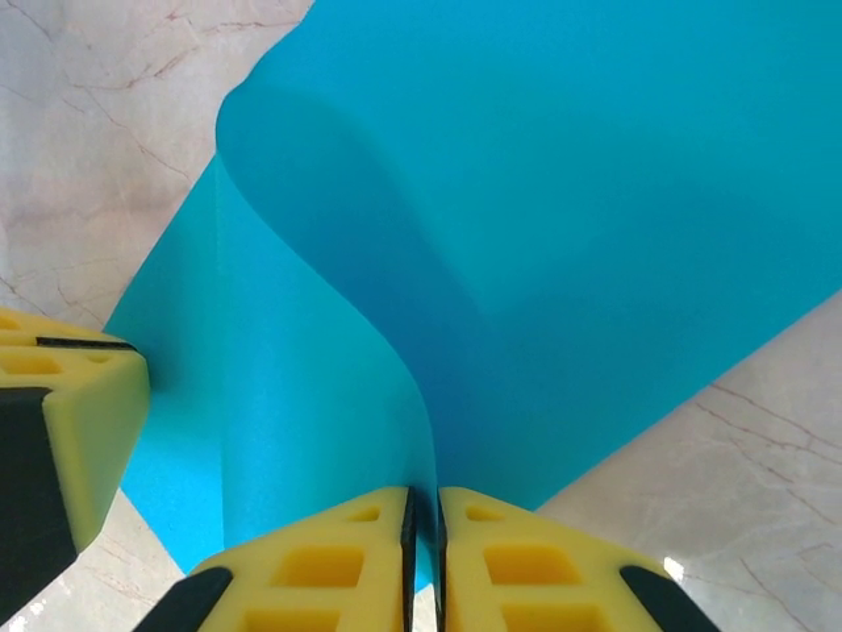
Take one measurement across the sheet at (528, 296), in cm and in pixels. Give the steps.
Real span ≈ 14.1 cm
Edge pixels: (125, 296), (830, 296)
Span in the image = 830 − 125 = 705 px
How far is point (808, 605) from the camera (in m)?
0.083
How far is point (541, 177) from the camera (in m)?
0.086
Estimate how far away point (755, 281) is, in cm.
7.7
